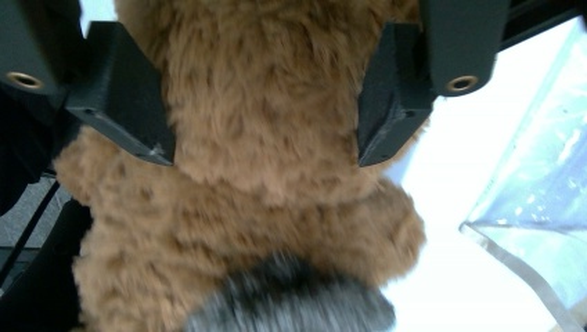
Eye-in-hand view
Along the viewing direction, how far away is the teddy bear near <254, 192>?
It's about 11.4 centimetres away.
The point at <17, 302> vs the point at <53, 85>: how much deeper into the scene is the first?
24.7 centimetres more distance.
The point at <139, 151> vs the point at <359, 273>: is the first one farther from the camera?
no
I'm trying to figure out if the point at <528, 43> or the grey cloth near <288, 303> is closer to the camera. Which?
That would be the grey cloth near <288, 303>.
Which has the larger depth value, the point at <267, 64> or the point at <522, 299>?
The point at <522, 299> is further.
